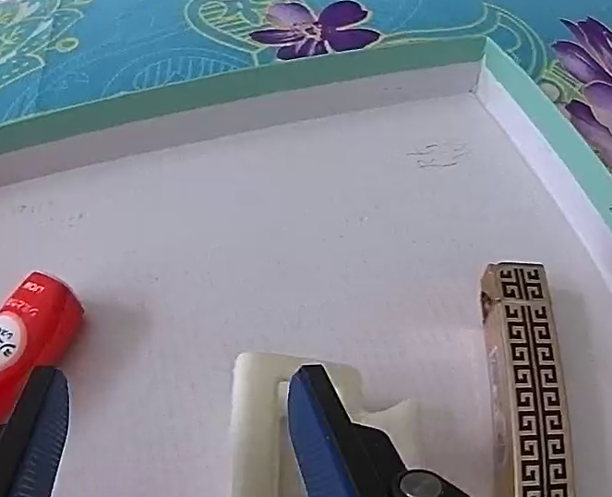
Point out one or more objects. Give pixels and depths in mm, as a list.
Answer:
- gold-and-black patterned box [528,393]: 154 mm
- red-and-white tube [6,360]: 151 mm

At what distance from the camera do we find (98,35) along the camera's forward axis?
283mm

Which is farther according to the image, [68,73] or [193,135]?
[68,73]

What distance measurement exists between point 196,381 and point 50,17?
251 millimetres

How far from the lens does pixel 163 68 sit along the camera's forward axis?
0.875ft

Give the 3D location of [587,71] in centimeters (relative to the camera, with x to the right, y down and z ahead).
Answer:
(16.0, -9.3, 27.5)

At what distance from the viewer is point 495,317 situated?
0.17 metres

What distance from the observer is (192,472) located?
0.15 metres

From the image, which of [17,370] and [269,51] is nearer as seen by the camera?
[17,370]

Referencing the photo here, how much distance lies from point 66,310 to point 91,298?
0.02 metres

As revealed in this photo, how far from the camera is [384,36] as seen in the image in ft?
0.94

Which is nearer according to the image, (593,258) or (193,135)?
(593,258)

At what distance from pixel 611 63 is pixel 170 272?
0.881 feet

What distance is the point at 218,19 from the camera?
29.1 centimetres

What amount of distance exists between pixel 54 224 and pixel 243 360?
11.4 cm

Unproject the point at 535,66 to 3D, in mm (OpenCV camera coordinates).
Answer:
(127, -94, 275)

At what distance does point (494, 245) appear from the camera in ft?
0.68

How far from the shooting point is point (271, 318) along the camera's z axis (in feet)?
0.61
